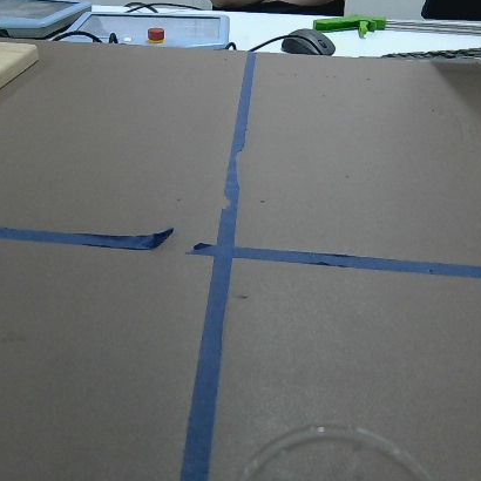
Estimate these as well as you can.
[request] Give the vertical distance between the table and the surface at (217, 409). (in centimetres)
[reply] 0.0 centimetres
